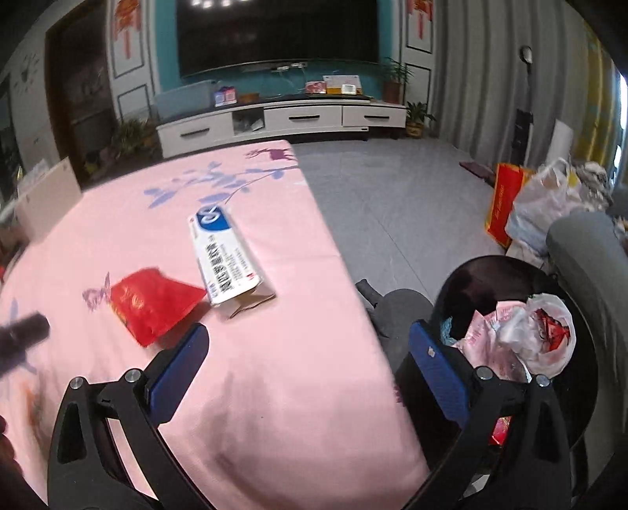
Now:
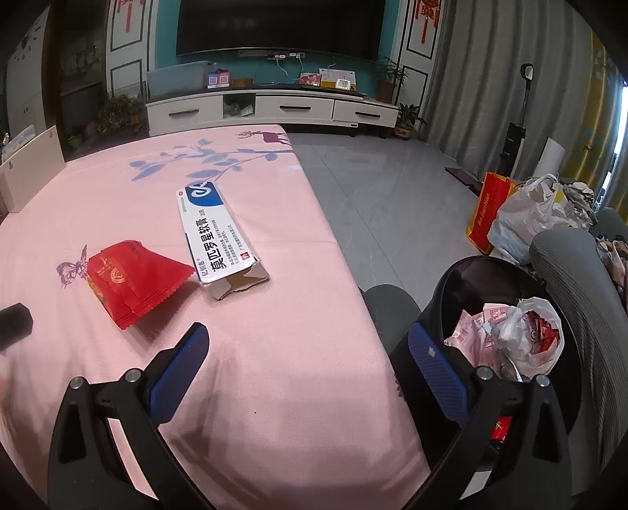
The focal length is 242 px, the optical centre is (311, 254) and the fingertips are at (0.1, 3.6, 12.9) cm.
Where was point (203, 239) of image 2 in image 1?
[213, 263]
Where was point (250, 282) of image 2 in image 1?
[257, 300]
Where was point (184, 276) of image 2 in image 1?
[198, 298]
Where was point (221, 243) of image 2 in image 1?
[229, 265]
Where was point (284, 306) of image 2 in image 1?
[290, 320]
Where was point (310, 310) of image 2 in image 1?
[313, 323]
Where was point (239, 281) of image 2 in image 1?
[247, 300]
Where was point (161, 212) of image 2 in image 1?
[174, 238]
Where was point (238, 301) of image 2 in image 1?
[248, 317]
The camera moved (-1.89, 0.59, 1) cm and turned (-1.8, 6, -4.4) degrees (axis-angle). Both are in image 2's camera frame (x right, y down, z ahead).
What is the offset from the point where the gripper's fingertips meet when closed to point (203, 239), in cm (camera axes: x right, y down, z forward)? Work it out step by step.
In image 1: (213, 263)
Lens distortion: small
Without the rotation = (213, 263) rotated by (1.8, -6, 4.4) degrees = (182, 247)
Parallax in x = 182 - 203 = -21 px
Pixels from centre = 182 - 311 = -129 px
Depth = (focal length · move right - pixels from centre · move ahead) / parallax = (242 · (-1.89) - (-129) · 1) / (-21) = (-457.38 - (-129)) / (-21) = -328.38 / (-21) = 15.6 cm
Right of the camera ≈ -7.5 cm
Down from the camera ≈ -1.0 cm
From the fingertips = (right, down, depth) - fingertips = (-7.5, -1.0, 15.6) - (0.1, 3.6, 12.9) = (-7.6, -4.6, 2.7) cm
Between the fingers? no
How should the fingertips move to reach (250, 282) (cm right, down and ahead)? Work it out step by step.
In image 1: (257, 300)
Lens distortion: small
Without the rotation = (257, 300) rotated by (1.8, -6, 4.4) degrees = (227, 288)
Parallax in x = 227 - 250 = -23 px
Pixels from centre = 227 - 311 = -84 px
Depth = (focal length · move right - pixels from centre · move ahead) / parallax = (242 · (-1.89) - (-84) · 1) / (-23) = (-457.38 - (-84)) / (-23) = -373.38 / (-23) = 16.2 cm
Right of the camera = (x - centre x) · depth / focal length = (250 - 311) · 16.2 / 242 = -4.1 cm
Down from the camera = (y - centre y) · depth / focal length = (282 - 254) · 16.2 / 242 = 1.9 cm
From the fingertips = (right, down, depth) - fingertips = (-4.1, 1.9, 16.2) - (0.1, 3.6, 12.9) = (-4.2, -1.7, 3.3) cm
Between the fingers? no
